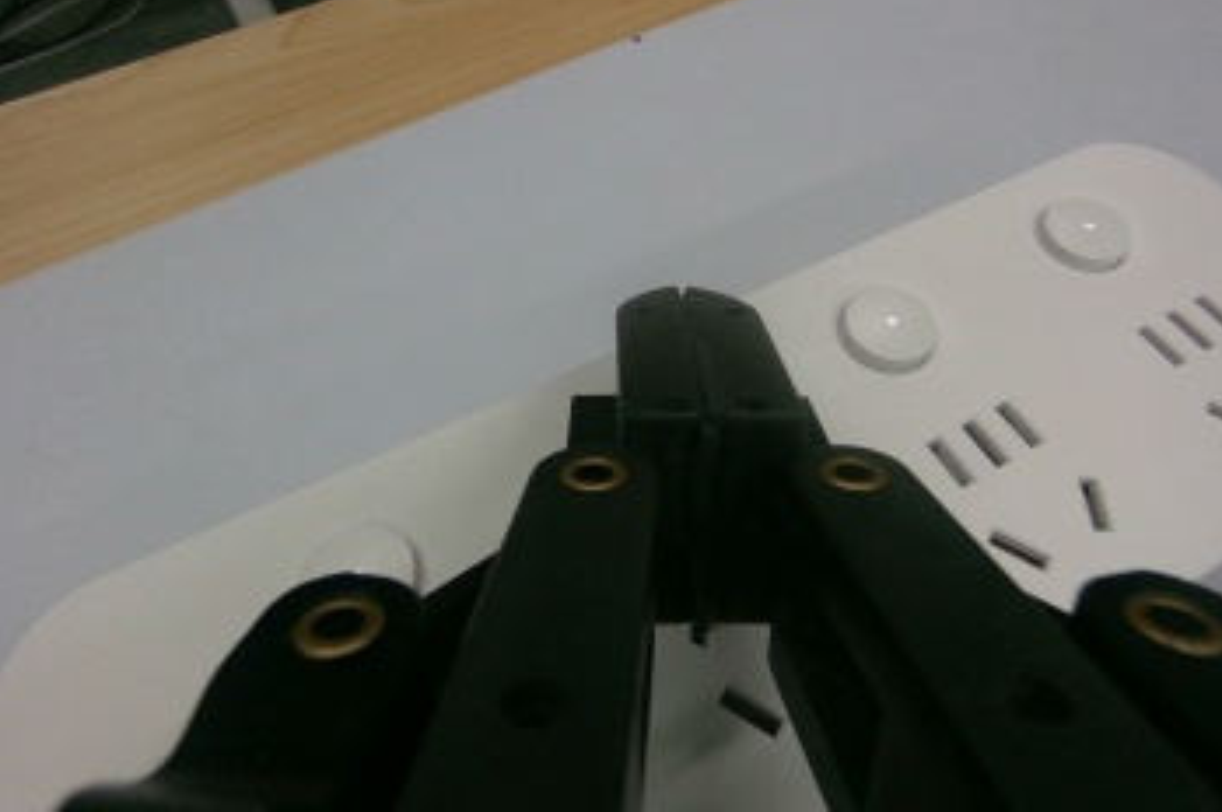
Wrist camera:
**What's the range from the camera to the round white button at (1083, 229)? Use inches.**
About 5.0 inches.

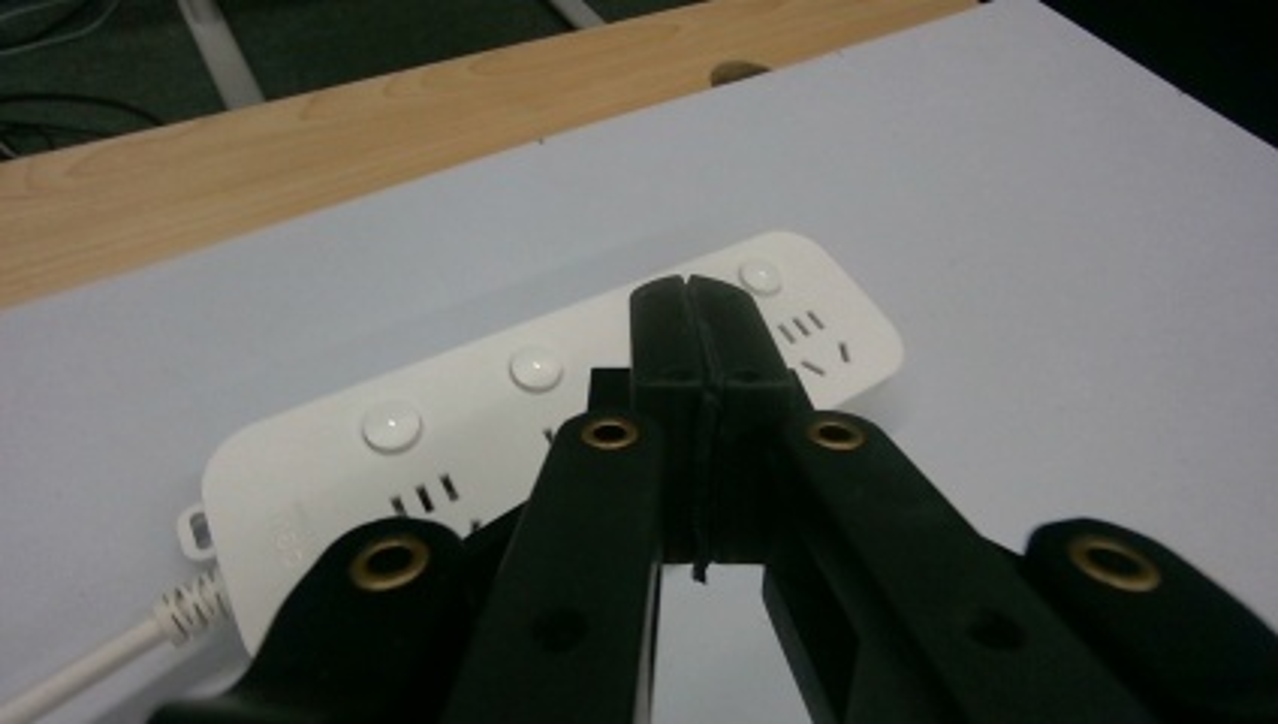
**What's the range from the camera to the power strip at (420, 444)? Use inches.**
About 6.7 inches.

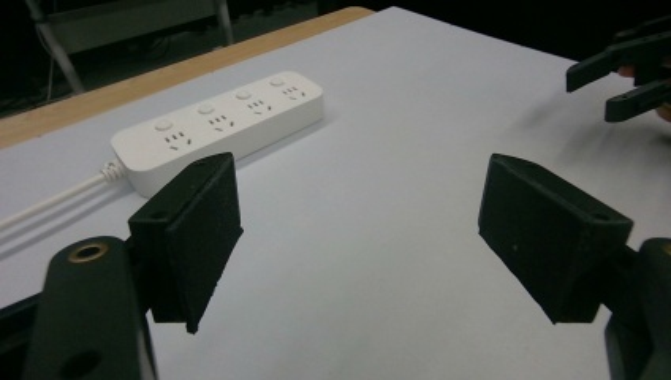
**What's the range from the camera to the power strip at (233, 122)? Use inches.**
About 12.6 inches.

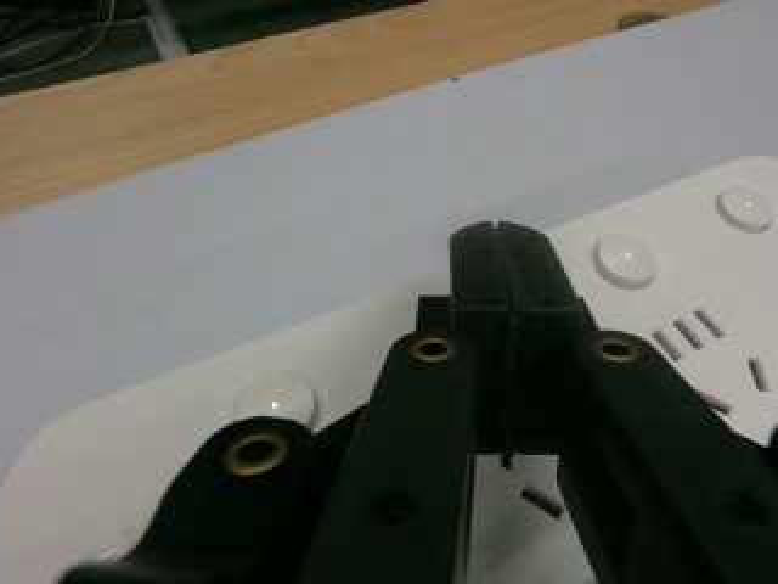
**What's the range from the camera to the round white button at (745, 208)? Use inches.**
About 5.5 inches.

